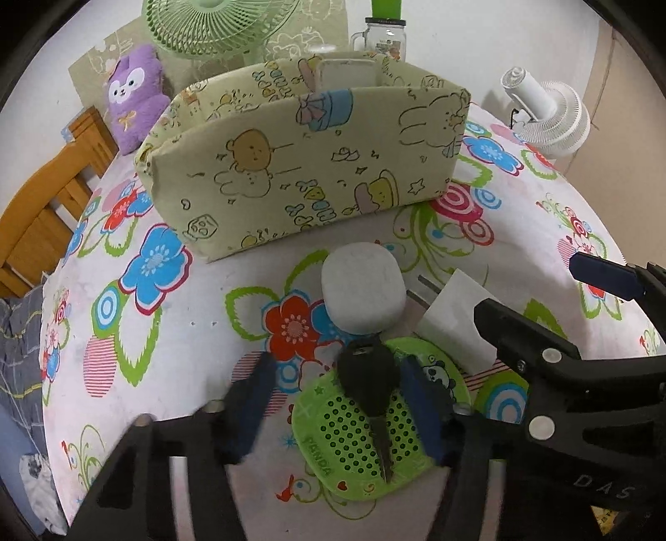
> Check the photo: how much farther is the surface at 505,185 than the surface at 334,130?
a: 0.092 meters
b: 0.198 meters
a
> Along the camera's optical axis, how much farther is the surface at 158,364 than the surface at 385,432?
a: 0.029 meters
b: 0.014 meters
a
> what is distance between the surface at 158,364 and the surface at 385,432
a: 0.266 meters
b: 0.149 meters
b
